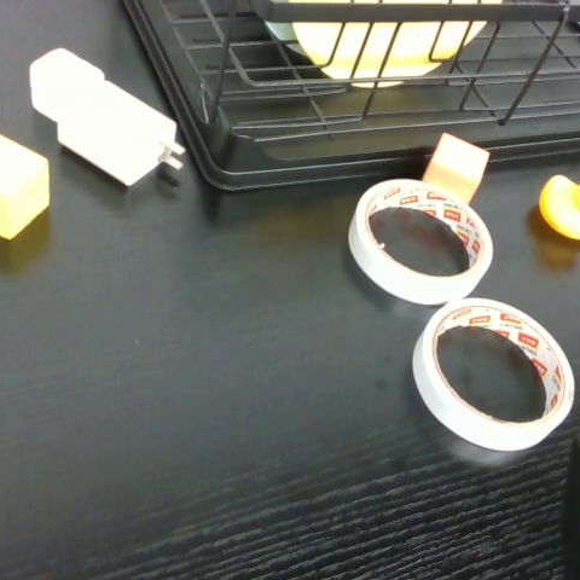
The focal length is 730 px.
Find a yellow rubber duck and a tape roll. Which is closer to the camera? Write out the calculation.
Yellow rubber duck: pixel (578, 210), depth ≈ 52.9 cm
Tape roll: pixel (409, 284), depth ≈ 45.2 cm
Comparison: 45.2 < 52.9
Closer: tape roll
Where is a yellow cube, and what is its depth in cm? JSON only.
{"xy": [3, 175], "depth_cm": 39.4}
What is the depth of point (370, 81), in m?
0.515
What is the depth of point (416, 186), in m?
0.504
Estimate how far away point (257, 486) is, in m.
0.356
